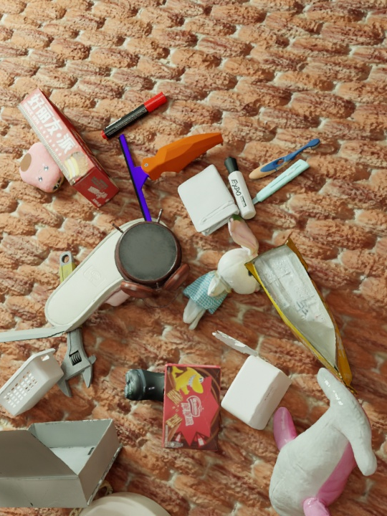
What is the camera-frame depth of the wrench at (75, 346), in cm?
121.0
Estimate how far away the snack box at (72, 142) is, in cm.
126.8
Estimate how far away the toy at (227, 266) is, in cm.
108.6
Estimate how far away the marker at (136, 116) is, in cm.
129.0
